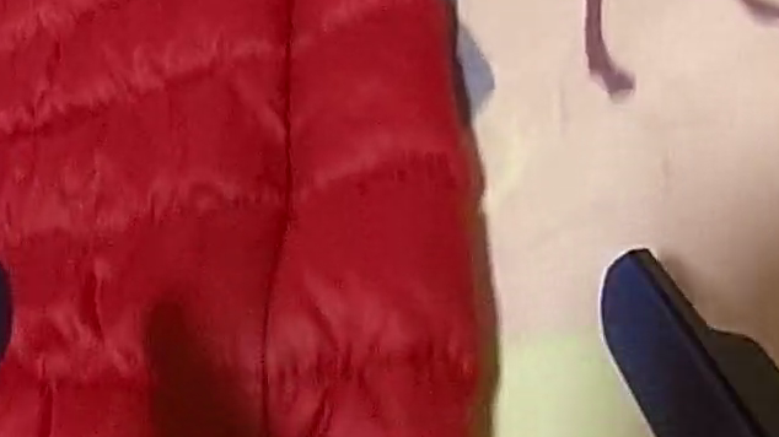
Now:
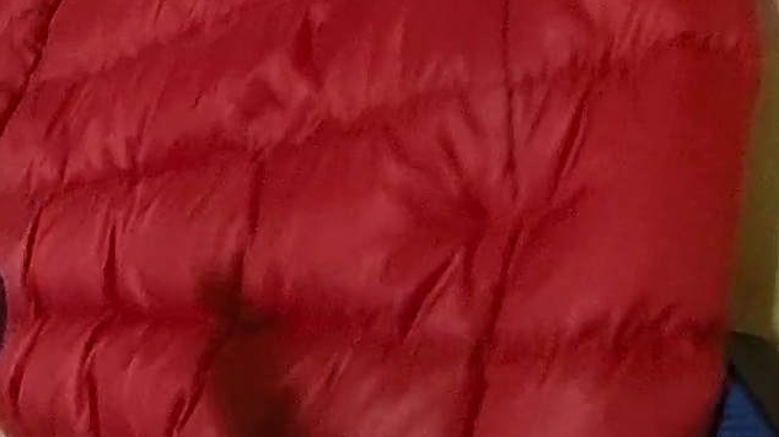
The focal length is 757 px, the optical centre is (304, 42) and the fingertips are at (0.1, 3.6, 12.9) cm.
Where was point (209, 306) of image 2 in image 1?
out of view
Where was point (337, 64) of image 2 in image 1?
[117, 319]
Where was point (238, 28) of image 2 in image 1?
[29, 261]
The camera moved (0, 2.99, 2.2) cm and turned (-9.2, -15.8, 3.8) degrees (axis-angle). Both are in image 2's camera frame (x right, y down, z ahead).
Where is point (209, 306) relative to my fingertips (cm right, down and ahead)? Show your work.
Same point in image 1: out of view, so can't triangulate
Estimated depth ~ 13.5 cm
Right of the camera ~ -1.8 cm
Down from the camera ~ 5.0 cm
Offset = (right, down, depth) - fingertips = (-1.8, 5.0, 13.5) - (0.1, 3.6, 12.9) = (-1.9, 1.4, 0.6) cm
Between the fingers? maybe
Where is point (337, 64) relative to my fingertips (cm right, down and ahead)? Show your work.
Same point in image 1: (117, 319)
Lens distortion: too large to triangulate
Estimated depth ~ 13.4 cm
Right of the camera = (x - centre x) * depth / focal length = (337 - 304) * 13.4 / 757 = 0.6 cm
Down from the camera = (y - centre y) * depth / focal length = (64 - 42) * 13.4 / 757 = 0.4 cm
Offset = (right, down, depth) - fingertips = (0.6, 0.4, 13.4) - (0.1, 3.6, 12.9) = (0.5, -3.2, 0.5) cm
Between the fingers? no
